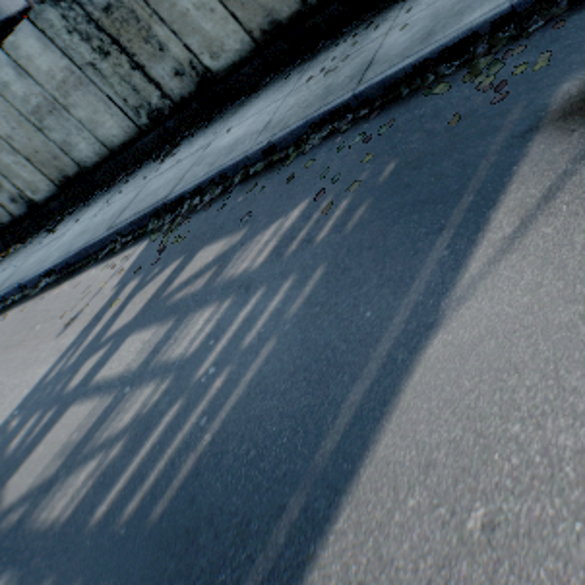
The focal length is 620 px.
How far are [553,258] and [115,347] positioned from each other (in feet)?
15.6

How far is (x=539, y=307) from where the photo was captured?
275cm

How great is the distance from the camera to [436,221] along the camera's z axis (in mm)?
3837

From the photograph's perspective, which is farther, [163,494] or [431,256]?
[163,494]

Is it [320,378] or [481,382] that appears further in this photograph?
[320,378]

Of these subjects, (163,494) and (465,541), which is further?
(163,494)

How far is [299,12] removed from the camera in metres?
9.05

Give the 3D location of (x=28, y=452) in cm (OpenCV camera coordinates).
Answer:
(-231, 134, 619)

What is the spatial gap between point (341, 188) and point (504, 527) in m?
3.50

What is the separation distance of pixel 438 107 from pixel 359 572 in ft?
12.1

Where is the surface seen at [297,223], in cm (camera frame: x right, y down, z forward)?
(6, -63, 545)

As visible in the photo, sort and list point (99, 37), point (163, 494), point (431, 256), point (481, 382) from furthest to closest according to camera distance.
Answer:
point (99, 37), point (163, 494), point (431, 256), point (481, 382)

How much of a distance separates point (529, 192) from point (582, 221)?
0.50 meters

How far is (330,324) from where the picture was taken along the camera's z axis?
3.94 meters

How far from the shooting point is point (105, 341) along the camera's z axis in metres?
6.91

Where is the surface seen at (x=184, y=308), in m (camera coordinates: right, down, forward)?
(-0.95, 0.10, 5.94)

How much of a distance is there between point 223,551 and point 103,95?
10.7 metres

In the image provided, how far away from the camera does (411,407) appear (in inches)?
116

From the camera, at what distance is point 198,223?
767 cm

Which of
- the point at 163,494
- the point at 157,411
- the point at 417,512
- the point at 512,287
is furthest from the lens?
the point at 157,411

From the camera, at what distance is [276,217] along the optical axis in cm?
593

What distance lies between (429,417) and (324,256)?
2015 mm

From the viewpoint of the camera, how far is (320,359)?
376 cm
